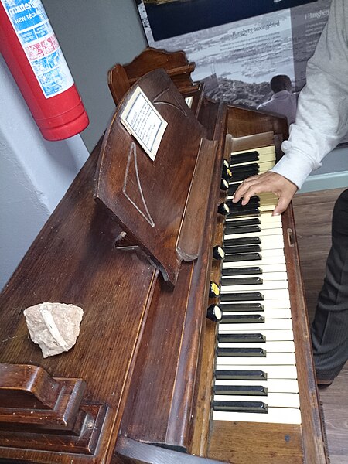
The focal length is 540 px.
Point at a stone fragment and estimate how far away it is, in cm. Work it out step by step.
Pixel: (53, 326)
Edge pixels: (25, 321), (79, 330)
Size in pixels = sqrt((79 - 25)**2 + (330 - 321)**2) = 55 px
Physical size ~ 8.0 cm
Distance = focal length * physical size / size in pixels = 540 * 8.0 / 55 = 78.5 cm
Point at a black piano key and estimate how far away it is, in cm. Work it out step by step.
Pixel: (240, 407)
Edge pixels: (213, 405), (267, 407)
Size in pixels = sqrt((267 - 213)**2 + (407 - 405)**2) = 54 px
Physical size ~ 9.1 cm
Distance = focal length * physical size / size in pixels = 540 * 9.1 / 54 = 91.0 cm
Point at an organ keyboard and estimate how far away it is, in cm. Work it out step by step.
Pixel: (259, 320)
Edge pixels: (252, 151), (257, 420)
Size in pixels = sqrt((257 - 252)**2 + (420 - 151)**2) = 269 px
Physical size ~ 49.2 cm
Distance = focal length * physical size / size in pixels = 540 * 49.2 / 269 = 98.8 cm
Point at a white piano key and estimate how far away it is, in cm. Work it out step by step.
Pixel: (262, 417)
Edge pixels: (213, 417), (300, 415)
Size in pixels = sqrt((300 - 213)**2 + (417 - 415)**2) = 87 px
Physical size ~ 14.2 cm
Distance = focal length * physical size / size in pixels = 540 * 14.2 / 87 = 88.1 cm
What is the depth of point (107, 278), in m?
0.893
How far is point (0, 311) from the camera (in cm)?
89.4
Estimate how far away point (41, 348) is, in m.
0.807
